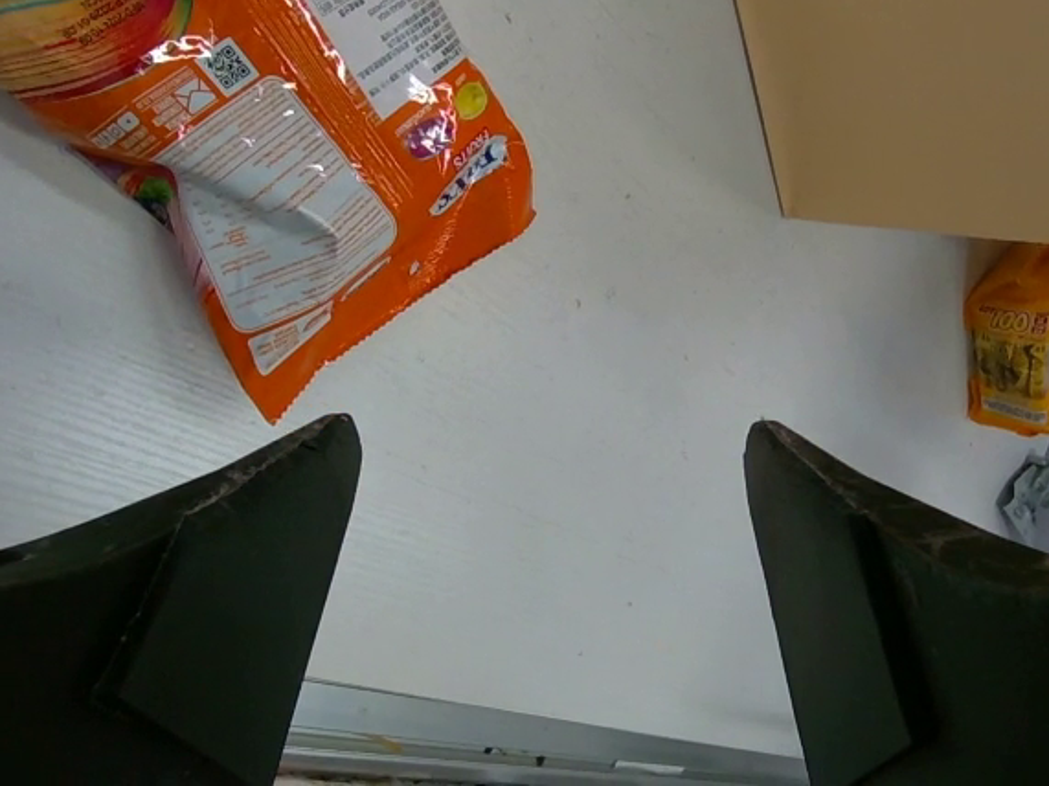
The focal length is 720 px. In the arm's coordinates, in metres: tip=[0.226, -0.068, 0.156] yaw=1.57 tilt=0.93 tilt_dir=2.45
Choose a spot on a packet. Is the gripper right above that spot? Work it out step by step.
Packet: at (254, 65)
Going straight down, the gripper lands at: (326, 343)
Gap right in the picture ≈ -0.020 m
Gap up in the picture ≈ 0.083 m
Picture right, in the arm's axes = (cos(yaw), sin(yaw)) = (cos(1.57), sin(1.57)) = (0.001, 1.000)
Picture up, in the arm's axes = (-sin(yaw), cos(yaw)) = (-1.000, 0.001)
Move = gap right × picture right + gap up × picture up = -0.020 × (0.001, 1.000) + 0.083 × (-1.000, 0.001) = (-0.083, -0.020) m
New position = tip + move = (0.226, -0.068) + (-0.083, -0.020) = (0.143, -0.088) m
Length of the move = √((-0.083)² + (-0.020)²) = 0.085 m
Lined up (within 0.02 m)? 0.085 ≥ 0.02, so no
